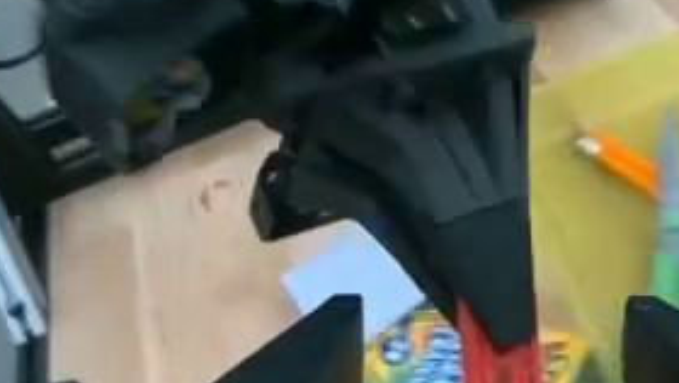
How far into the scene is point (270,146), counting from the camera?
Answer: approximately 0.525 m
Where along the depth axis is point (641,8), counting from the camera?
Answer: approximately 0.497 m
Is point (386,313) less than 0.2 m away from where the picture was taken? Write 1 for yes and 0 for no.
Answer: 0
